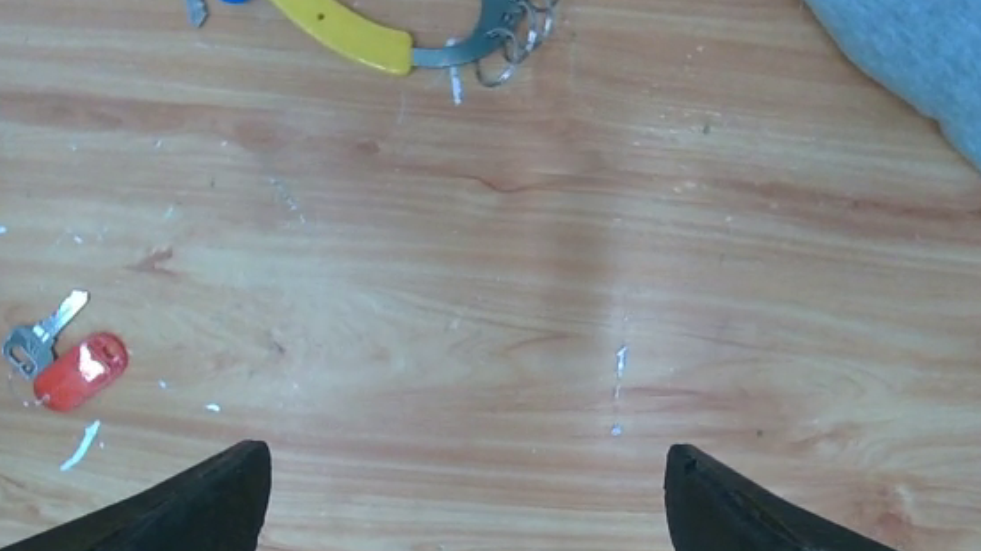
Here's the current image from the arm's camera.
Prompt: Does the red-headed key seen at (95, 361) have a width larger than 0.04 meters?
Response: No.

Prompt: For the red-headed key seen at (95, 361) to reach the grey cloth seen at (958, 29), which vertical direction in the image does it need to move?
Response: Up.

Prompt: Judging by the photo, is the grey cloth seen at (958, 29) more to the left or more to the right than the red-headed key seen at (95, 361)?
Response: Right.

